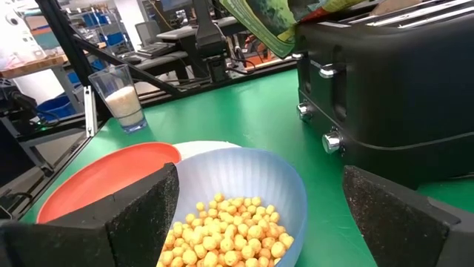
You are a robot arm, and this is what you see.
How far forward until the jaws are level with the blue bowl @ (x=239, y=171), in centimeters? approx. 15.1 cm
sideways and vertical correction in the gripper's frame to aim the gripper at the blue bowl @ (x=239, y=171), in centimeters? left: 0.7 cm, down: 8.2 cm
